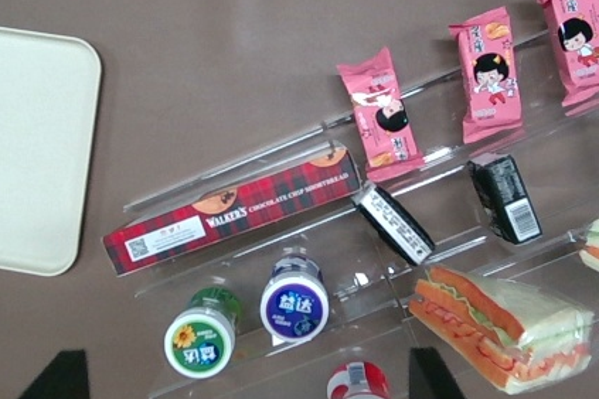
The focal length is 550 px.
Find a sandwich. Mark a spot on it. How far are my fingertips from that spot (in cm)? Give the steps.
Where the fingertips would meet: pixel (253, 353), depth ≈ 15.5 cm
Sandwich: pixel (516, 331), depth ≈ 34.3 cm
Ahead = object depth − fingertip depth = 34.3 − 15.5 = 18.8 cm
Right of the fingertips ≈ 15.4 cm
Down from the fingertips ≈ 5.1 cm
Straight-line distance = √(ahead² + right² + down²) = √(18.8² + 15.4² + 5.1²) = 24.8 cm
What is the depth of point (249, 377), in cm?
59.5
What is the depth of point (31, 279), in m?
0.61
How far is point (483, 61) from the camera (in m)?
0.51
